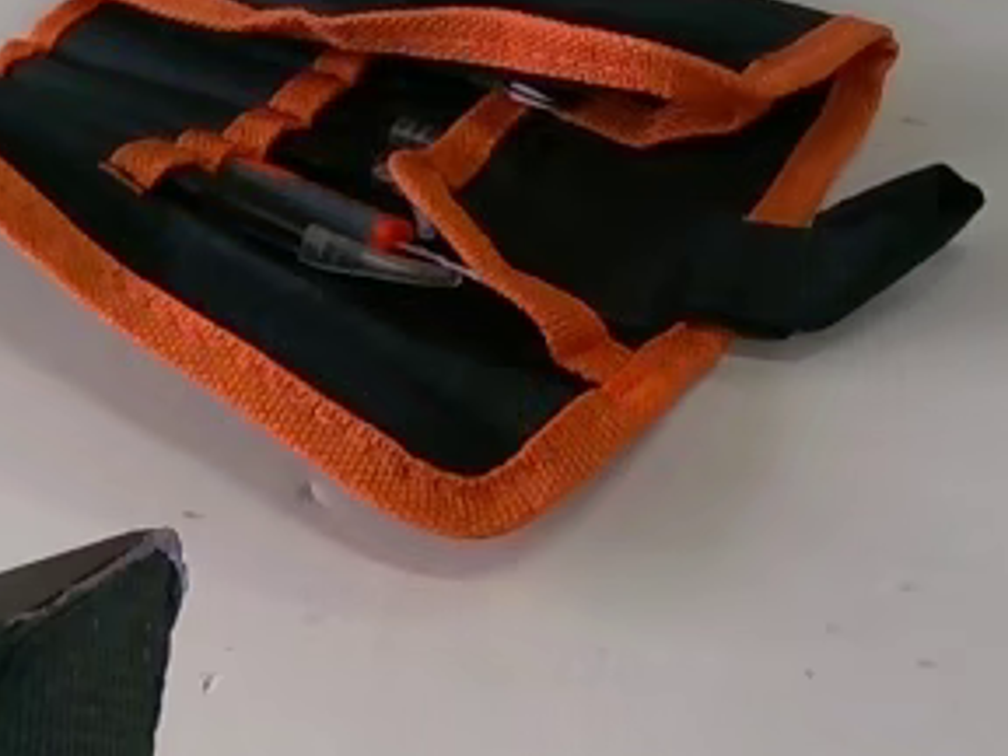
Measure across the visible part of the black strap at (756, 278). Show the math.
Physical size: about 6.1 cm
Opposite edges: (610, 316), (962, 225)
Size in pixels = sqrt((962 - 610)^2 + (316 - 225)^2) = 364 px
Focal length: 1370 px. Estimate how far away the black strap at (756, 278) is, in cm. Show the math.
Depth = focal length * physical size / size in pixels = 1370 * 6.1 / 364 = 23.0 cm
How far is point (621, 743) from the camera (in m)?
0.170
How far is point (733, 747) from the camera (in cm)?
16.9
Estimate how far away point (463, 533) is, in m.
0.187
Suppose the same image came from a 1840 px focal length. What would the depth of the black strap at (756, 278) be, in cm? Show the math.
Depth = focal length * physical size / size in pixels = 1840 * 6.1 / 364 = 30.8 cm
